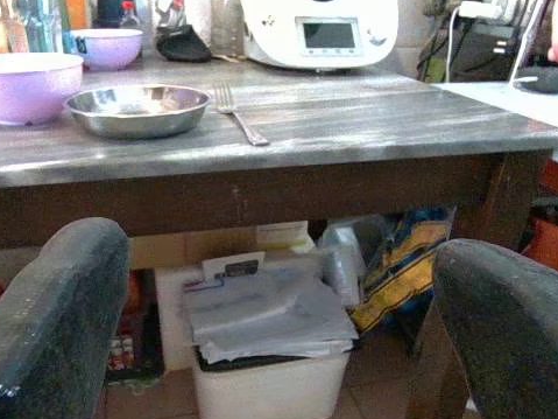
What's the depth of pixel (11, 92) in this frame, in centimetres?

around 44.0 centimeters

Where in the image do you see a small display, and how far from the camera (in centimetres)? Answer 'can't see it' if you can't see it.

(330, 35), 80.1 centimeters

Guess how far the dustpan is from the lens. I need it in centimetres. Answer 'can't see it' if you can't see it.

can't see it

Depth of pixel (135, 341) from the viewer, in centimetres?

around 97.2 centimeters

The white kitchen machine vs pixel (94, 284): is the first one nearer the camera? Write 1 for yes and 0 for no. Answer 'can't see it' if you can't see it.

0

